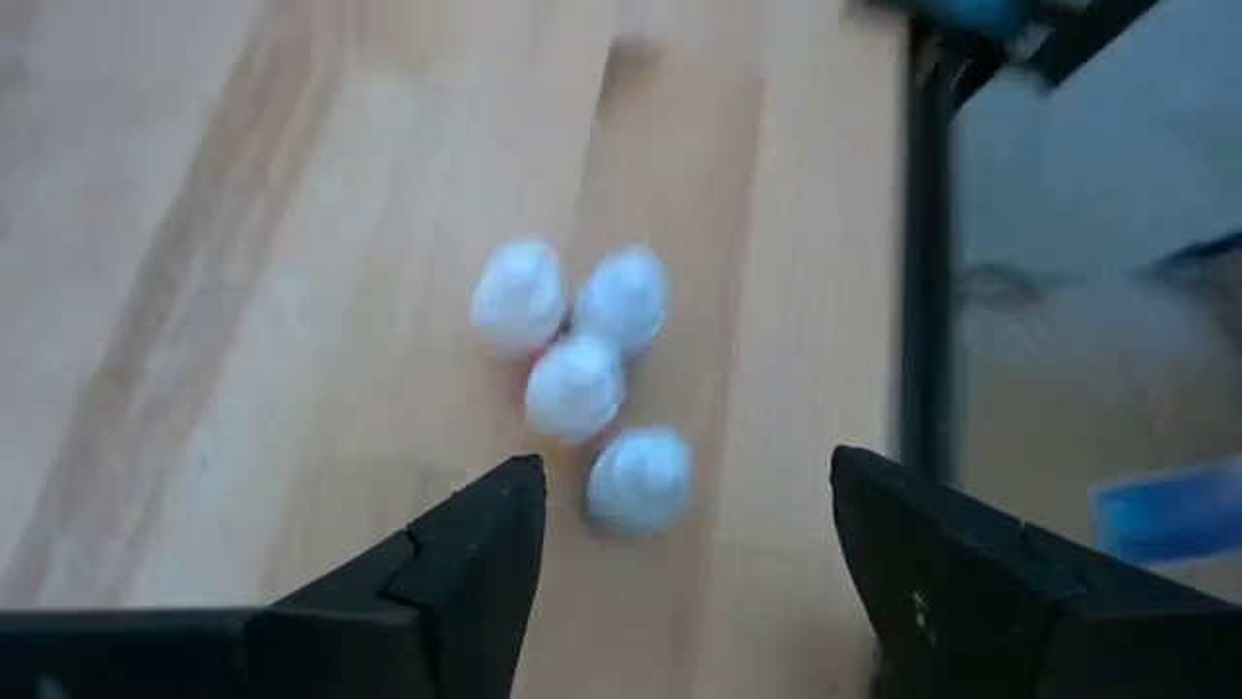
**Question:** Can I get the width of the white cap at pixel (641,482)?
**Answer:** 18 mm

